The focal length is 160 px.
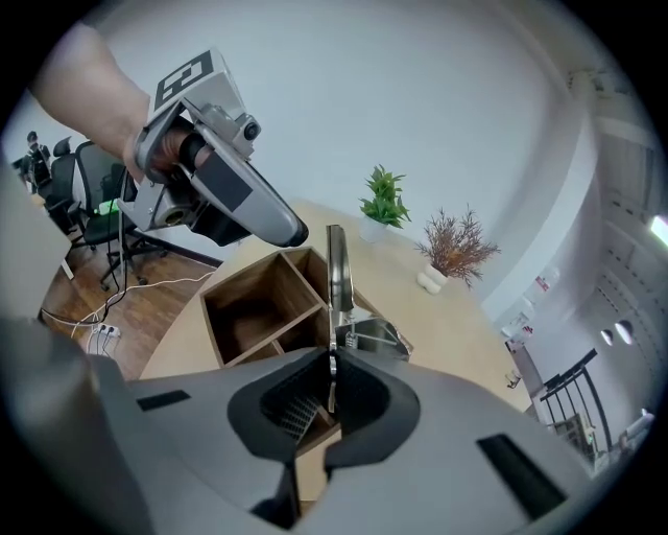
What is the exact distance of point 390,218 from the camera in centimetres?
56.8

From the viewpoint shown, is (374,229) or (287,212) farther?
(374,229)

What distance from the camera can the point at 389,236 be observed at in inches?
31.83

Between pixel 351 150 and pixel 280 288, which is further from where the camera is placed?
pixel 351 150

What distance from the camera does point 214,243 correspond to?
1.076 meters

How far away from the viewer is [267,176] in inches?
30.37

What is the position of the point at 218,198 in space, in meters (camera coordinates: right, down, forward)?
(-0.068, -0.044, 0.079)

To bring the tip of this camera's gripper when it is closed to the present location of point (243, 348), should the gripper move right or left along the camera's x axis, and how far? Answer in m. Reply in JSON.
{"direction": "left", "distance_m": 0.112}

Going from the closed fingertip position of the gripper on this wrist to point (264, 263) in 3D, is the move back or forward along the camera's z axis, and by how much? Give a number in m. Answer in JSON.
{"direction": "forward", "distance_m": 0.086}

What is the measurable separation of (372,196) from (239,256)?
757 millimetres

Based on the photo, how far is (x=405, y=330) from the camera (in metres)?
0.323

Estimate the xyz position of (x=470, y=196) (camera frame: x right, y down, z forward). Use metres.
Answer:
(0.877, -0.458, 0.743)

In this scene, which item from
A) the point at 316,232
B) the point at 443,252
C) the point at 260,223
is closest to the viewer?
the point at 260,223

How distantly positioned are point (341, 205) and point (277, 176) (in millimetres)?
401

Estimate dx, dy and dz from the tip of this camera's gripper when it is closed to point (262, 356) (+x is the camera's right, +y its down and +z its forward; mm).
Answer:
(-58, 30, 25)

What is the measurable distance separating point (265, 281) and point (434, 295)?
0.542 metres

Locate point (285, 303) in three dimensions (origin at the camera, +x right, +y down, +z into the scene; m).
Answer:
(-0.066, 0.049, 0.221)

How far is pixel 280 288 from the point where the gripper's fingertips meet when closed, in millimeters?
132

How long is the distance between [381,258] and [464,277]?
0.943 feet

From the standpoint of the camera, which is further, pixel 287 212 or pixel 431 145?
pixel 431 145

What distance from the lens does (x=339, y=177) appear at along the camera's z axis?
2.517 feet

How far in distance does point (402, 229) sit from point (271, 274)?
36.29 inches

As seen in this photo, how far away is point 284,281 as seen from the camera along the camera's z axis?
20.7 centimetres

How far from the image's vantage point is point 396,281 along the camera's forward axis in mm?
474

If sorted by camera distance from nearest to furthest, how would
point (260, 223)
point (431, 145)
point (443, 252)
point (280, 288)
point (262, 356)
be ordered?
1. point (260, 223)
2. point (262, 356)
3. point (280, 288)
4. point (443, 252)
5. point (431, 145)

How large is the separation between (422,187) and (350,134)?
48.5cm

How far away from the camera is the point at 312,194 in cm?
83.1
